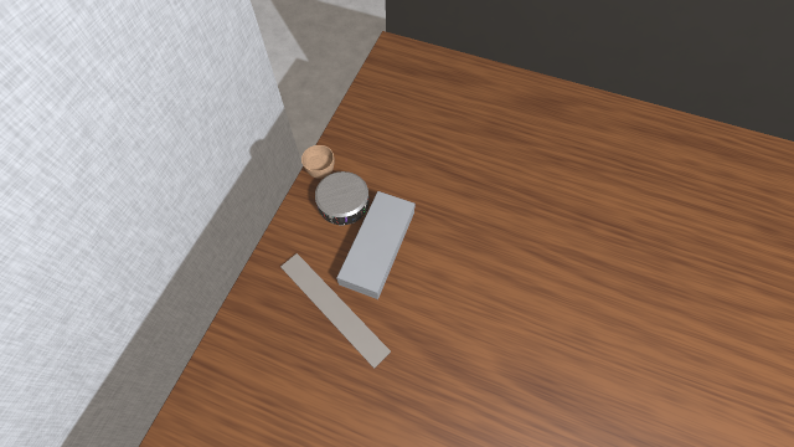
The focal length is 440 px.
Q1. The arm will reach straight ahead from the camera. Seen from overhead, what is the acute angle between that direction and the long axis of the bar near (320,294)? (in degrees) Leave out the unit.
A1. 45

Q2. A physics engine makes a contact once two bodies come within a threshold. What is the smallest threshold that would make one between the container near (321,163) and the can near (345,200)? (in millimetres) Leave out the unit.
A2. 16

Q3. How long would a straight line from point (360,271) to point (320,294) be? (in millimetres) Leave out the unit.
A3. 70

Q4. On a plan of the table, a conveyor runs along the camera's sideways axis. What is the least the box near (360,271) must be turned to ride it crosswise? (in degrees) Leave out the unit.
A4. 20

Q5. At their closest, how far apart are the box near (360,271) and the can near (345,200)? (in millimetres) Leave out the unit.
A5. 9

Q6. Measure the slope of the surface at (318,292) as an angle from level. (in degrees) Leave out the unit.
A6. 0

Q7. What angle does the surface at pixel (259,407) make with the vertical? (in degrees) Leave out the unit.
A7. 90

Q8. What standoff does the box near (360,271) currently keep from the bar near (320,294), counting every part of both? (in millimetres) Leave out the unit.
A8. 13

